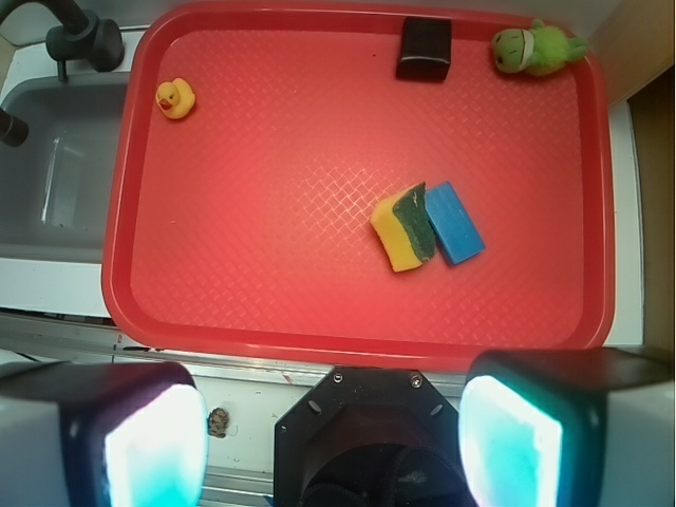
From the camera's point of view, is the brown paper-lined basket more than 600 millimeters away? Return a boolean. I don't see the brown paper-lined basket anywhere in the frame.
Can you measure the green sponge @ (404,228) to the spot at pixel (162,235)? 199 millimeters
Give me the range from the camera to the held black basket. I can't spot any held black basket.
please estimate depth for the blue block 265 millimeters
